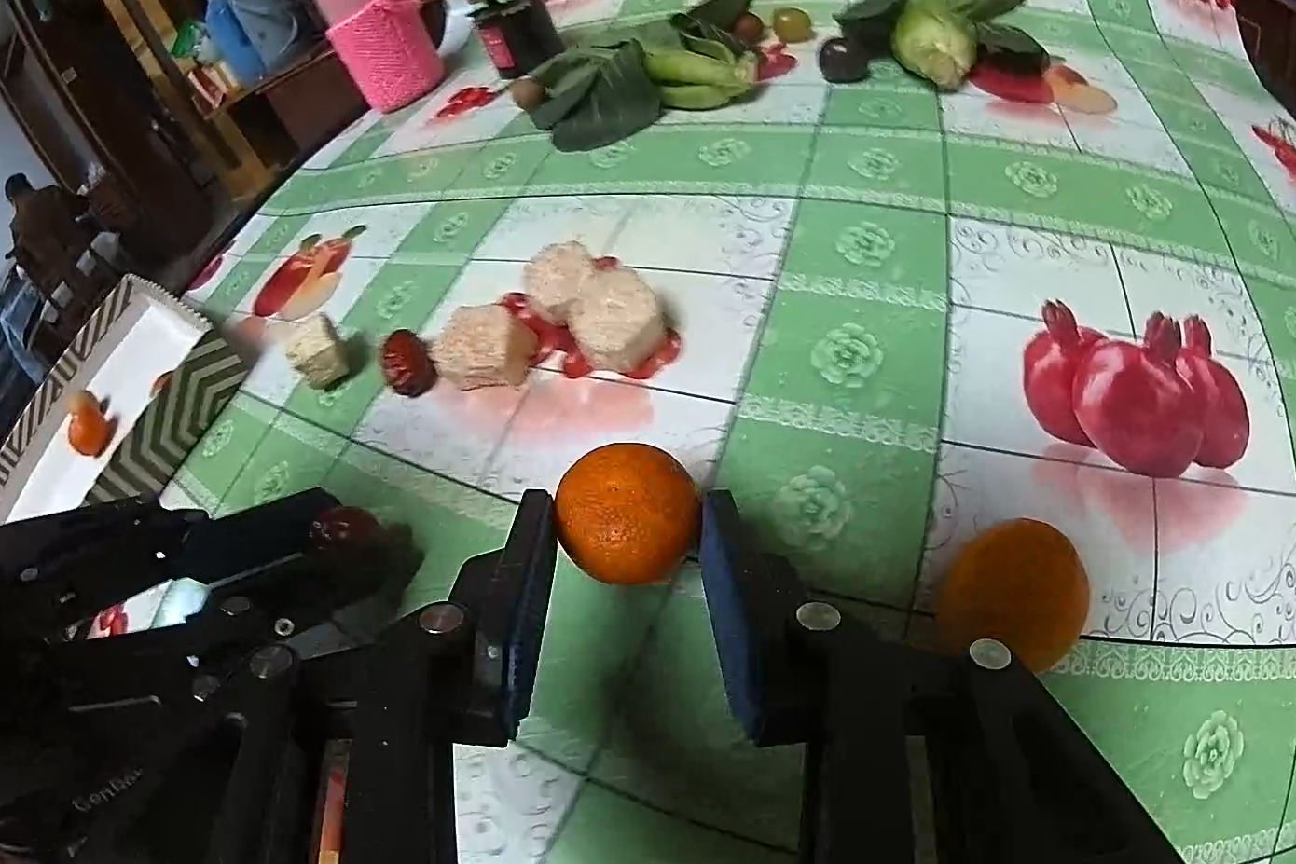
- In a left-right mirrored copy of the photo, which side of the red fruit at (1054, 354) is the orange at (624, 506) on, left or right?
- Right.
- If air were blown at the red fruit at (1054, 354) from the photo's middle outward, which way would the red fruit at (1054, 354) be pushed, right or left?
- Right.
- Reading the photo as a north-up map, which of the red fruit at (1054, 354) or the orange at (624, 506) would you reach first when walking in from its southern edge?
- The orange.
